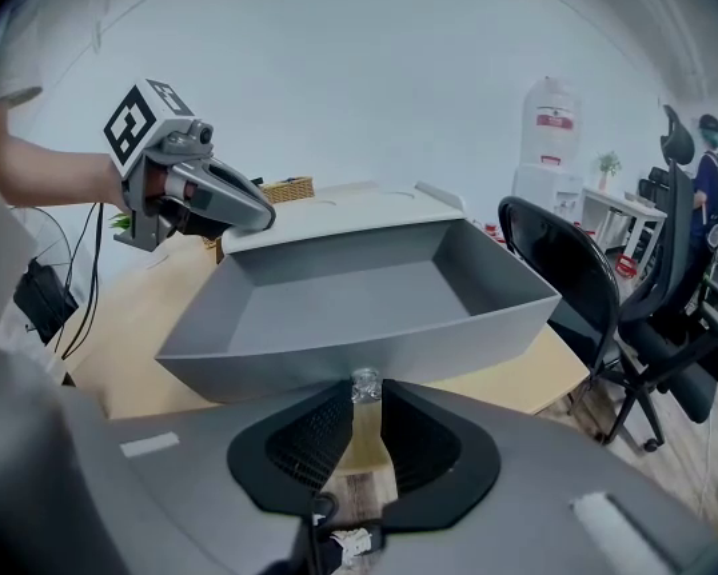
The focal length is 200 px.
Q: Can you tell if point column 477, row 164 is more than 40 centimeters away from the camera?
A: Yes
Q: Depth estimate for point column 186, row 282, please.
A: 30.0 centimeters or so.
Q: Need depth of point column 330, row 110 from the camera.
A: Roughly 70.3 centimeters.
Q: Need depth of point column 461, row 179 from the camera.
A: It's 92.0 centimeters away.
